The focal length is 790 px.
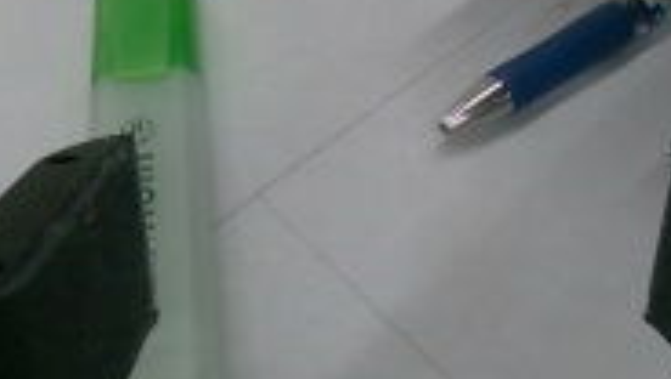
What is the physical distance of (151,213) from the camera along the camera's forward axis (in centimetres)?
15.5

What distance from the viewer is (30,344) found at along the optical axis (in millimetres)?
79

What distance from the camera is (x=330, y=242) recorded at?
0.166 meters

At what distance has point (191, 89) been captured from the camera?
6.95 inches

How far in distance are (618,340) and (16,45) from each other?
0.156m

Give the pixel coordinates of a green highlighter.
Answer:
(154, 173)

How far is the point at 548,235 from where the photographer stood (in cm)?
16.6

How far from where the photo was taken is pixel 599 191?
0.172 meters

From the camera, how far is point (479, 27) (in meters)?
0.200

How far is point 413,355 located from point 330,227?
33 mm

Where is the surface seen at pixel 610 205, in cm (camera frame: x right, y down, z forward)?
(5.9, 0.4, 16.9)

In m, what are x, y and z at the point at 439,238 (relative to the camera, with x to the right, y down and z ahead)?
(0.022, 0.011, 0.166)

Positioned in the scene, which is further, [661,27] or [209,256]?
[661,27]

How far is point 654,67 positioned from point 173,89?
11.3cm

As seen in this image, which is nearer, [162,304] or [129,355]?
[129,355]

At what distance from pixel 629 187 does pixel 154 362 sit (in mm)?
106

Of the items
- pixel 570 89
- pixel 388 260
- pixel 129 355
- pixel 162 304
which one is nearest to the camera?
pixel 129 355

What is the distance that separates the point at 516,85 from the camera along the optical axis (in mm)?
178
